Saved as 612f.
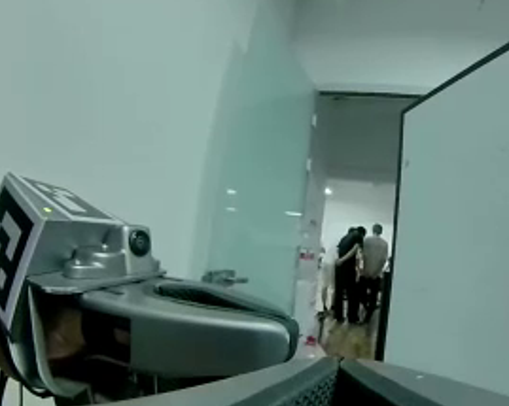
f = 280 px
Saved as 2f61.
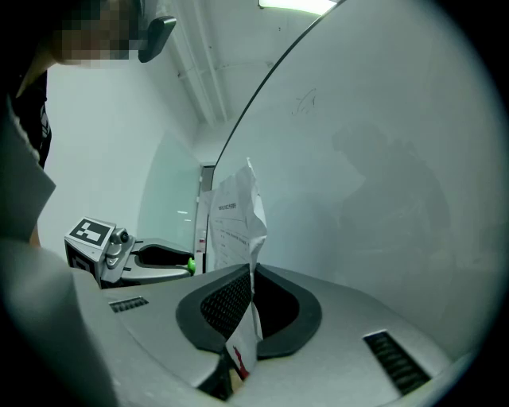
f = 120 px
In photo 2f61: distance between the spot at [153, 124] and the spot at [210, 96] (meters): 1.238
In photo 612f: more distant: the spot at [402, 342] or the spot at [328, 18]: spot at [328, 18]
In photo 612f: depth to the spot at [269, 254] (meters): 1.642
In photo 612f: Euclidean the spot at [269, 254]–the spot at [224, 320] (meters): 1.553
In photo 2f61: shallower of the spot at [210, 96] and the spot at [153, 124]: spot at [153, 124]
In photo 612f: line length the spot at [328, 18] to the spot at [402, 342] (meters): 2.376
